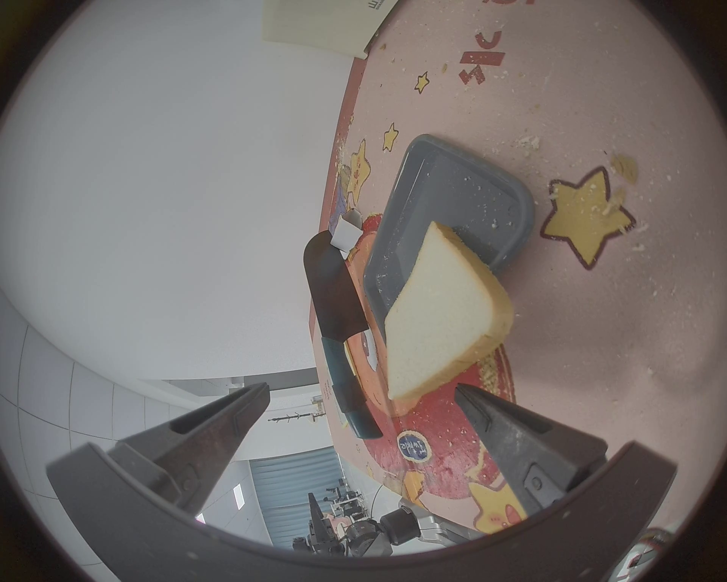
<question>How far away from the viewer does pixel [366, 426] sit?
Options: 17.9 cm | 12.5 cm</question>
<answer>17.9 cm</answer>
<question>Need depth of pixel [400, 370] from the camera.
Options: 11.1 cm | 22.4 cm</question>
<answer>11.1 cm</answer>
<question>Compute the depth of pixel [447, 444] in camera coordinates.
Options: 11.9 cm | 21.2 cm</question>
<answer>11.9 cm</answer>
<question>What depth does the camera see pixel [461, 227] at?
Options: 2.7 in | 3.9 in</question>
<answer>3.9 in</answer>
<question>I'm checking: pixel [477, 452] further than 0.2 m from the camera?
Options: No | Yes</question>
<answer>No</answer>
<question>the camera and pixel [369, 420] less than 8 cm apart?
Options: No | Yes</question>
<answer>No</answer>
